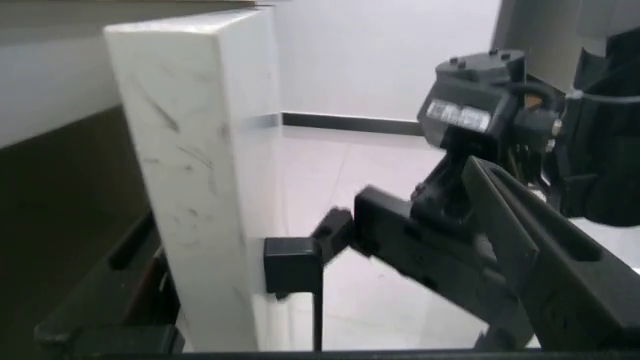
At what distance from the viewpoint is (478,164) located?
4.46 inches
